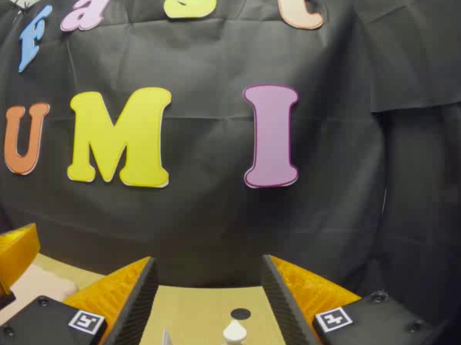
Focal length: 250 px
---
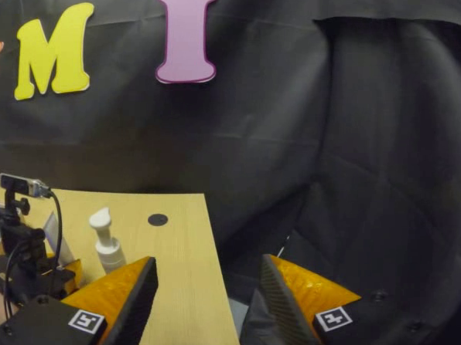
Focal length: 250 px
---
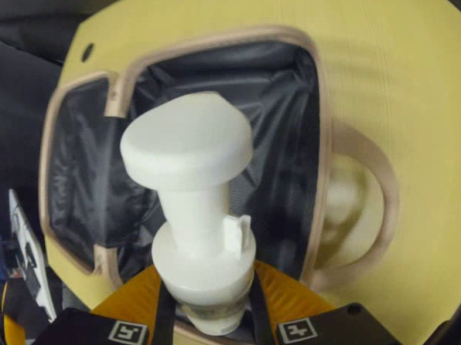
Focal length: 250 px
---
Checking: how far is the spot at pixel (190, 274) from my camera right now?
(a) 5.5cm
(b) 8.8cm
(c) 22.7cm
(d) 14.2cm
(b)
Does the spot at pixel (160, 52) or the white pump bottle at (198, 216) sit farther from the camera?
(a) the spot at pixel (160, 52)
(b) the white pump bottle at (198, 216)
(a)
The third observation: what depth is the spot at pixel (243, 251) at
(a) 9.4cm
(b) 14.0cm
(a)
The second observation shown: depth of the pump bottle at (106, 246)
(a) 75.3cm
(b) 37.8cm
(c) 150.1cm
(b)
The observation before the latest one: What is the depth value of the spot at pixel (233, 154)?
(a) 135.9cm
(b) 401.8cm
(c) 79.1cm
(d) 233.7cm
(c)
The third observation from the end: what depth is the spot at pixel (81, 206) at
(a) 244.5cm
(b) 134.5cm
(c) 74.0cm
(c)
